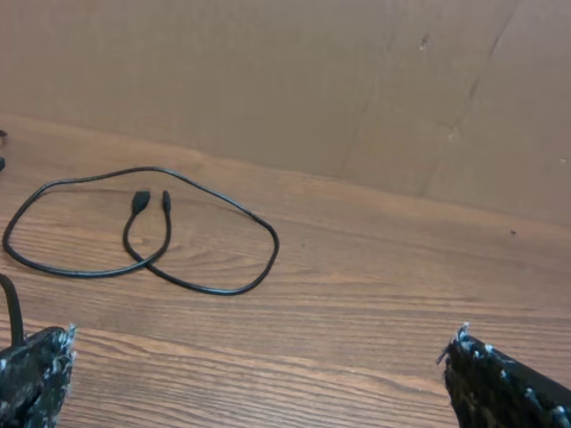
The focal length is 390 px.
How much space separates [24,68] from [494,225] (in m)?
0.75

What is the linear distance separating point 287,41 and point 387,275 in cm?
33.8

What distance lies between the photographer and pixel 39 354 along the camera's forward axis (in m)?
0.08

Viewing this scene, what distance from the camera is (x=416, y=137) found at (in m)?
0.61

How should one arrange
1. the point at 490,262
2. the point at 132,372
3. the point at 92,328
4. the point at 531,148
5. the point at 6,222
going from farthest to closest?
1. the point at 531,148
2. the point at 490,262
3. the point at 6,222
4. the point at 92,328
5. the point at 132,372

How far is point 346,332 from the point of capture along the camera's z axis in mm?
345

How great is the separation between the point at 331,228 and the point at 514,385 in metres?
0.42

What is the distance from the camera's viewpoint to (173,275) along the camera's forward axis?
1.153ft

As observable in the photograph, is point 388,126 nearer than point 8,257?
No

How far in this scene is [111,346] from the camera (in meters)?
0.27

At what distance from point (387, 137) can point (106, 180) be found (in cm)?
41.1

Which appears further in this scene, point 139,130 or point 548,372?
point 139,130

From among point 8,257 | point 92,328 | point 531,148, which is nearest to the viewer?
point 92,328

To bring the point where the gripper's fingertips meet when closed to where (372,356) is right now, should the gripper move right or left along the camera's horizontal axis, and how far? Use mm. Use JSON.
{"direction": "right", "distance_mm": 80}

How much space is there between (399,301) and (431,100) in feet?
1.08

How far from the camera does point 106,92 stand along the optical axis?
1.802 ft

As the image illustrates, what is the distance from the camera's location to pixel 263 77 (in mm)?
552

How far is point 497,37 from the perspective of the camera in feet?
1.78

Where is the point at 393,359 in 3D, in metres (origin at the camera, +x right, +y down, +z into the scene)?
(0.091, 0.123, 0.331)

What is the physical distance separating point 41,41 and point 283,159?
1.254ft

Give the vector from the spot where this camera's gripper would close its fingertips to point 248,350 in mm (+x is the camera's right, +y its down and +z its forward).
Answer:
(-23, 72, 205)

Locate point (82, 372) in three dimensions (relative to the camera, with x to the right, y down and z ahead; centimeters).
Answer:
(-13.6, 10.6, 24.9)

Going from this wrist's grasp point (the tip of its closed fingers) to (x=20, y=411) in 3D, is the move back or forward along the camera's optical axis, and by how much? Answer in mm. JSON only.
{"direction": "back", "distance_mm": 19}

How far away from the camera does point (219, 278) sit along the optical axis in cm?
36.2

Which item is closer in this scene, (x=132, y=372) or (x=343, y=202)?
(x=132, y=372)

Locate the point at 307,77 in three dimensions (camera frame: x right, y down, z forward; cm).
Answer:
(3.1, -19.5, 55.6)

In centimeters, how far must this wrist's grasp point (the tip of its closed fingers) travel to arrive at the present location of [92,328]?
23.7
